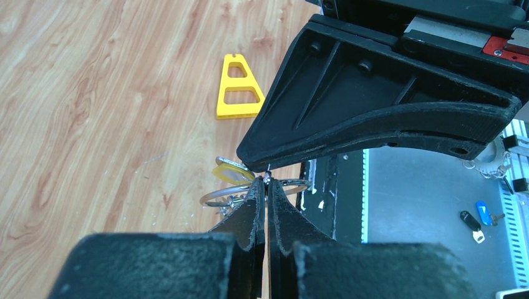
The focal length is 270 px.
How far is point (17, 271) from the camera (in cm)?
33.0
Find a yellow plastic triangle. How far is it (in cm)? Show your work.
Pixel: (232, 84)
Endpoints: (220, 86), (258, 86)
Size in pixels = 258 - 220 = 38 px
True size: about 6.9 cm
Distance from the camera = focal length * true size / size in pixels = 270 * 6.9 / 38 = 49.0 cm
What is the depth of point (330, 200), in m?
0.47
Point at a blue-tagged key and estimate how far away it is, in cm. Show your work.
Pixel: (485, 217)
Endpoints: (480, 201), (488, 225)
Size in pixels = sqrt((488 - 480)^2 + (225 - 201)^2) = 25 px
True size: about 5.0 cm
Distance from the camera = focal length * true size / size in pixels = 270 * 5.0 / 25 = 54.0 cm
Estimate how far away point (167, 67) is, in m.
0.47
